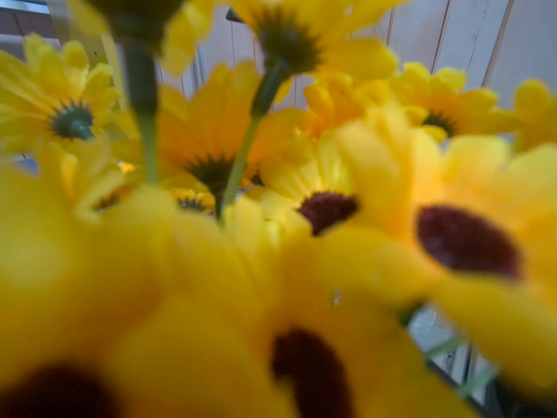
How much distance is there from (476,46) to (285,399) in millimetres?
455

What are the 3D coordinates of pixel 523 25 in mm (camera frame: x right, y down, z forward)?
(303, -212, 299)

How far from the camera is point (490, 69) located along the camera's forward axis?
0.33 meters

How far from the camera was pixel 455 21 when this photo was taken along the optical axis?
0.33 meters

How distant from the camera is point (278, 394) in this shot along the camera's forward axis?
0.203 feet

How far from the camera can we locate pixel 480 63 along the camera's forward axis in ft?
1.08

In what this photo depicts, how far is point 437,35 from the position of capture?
346 millimetres

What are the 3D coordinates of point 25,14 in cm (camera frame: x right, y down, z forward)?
(-46.6, -33.7, 43.2)

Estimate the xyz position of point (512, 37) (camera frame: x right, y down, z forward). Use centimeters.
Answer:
(29.7, -20.3, 30.6)

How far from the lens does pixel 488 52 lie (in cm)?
32.2

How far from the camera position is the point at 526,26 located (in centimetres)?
29.8

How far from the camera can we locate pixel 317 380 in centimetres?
9.3

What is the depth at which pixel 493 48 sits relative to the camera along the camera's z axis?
318mm
